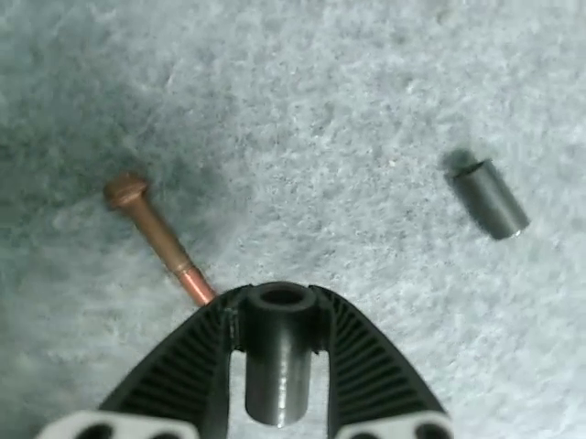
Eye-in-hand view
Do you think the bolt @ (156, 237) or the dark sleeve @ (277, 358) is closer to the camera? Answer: the dark sleeve
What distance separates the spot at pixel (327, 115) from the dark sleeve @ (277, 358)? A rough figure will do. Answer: 12 centimeters
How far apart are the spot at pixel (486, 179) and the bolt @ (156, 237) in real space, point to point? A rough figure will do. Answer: 14 centimeters
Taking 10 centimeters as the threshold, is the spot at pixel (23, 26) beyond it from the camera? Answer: yes
